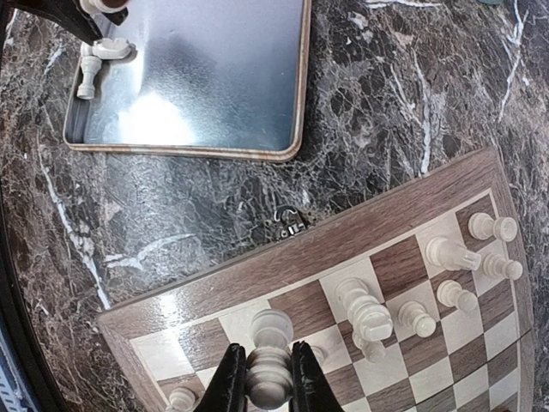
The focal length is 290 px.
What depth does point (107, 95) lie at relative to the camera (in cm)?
18.5

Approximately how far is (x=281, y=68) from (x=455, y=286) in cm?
17.3

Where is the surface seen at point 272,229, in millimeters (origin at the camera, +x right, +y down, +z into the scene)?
(4, 14, 182)

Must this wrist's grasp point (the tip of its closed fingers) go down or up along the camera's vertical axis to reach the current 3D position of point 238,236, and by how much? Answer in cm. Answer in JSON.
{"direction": "up", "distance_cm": 3.3}

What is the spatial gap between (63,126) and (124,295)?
140 mm

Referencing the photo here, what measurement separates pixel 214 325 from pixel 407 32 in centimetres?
24.1

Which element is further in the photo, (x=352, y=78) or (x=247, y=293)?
(x=352, y=78)

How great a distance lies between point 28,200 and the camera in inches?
7.52

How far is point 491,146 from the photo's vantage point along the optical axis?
0.17 meters

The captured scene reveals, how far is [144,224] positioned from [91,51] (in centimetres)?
13.7

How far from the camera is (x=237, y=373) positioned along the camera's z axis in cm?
7.2

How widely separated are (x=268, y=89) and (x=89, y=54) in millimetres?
139

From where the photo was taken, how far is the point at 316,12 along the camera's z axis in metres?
0.18

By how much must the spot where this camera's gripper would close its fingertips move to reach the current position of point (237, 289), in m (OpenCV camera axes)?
(-0.017, -0.006, 0.065)

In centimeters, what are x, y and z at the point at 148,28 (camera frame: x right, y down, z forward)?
(-9.0, -13.5, 18.4)

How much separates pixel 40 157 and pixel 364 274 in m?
0.25

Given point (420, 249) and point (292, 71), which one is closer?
point (420, 249)

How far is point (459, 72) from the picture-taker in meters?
0.17

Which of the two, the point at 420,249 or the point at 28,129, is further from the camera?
the point at 28,129

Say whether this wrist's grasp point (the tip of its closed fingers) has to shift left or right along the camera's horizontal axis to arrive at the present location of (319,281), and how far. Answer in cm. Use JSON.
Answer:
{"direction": "right", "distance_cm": 2.9}

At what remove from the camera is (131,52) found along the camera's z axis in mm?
184

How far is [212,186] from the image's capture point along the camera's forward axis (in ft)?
0.60

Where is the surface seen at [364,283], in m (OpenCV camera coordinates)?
(0.055, 0.043, 0.155)

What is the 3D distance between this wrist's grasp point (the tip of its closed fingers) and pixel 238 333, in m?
0.07

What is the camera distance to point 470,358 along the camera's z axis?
5.94 inches

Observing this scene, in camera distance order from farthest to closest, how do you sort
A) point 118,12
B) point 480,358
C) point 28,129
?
point 28,129
point 480,358
point 118,12

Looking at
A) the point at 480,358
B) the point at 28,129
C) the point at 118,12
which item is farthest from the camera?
the point at 28,129
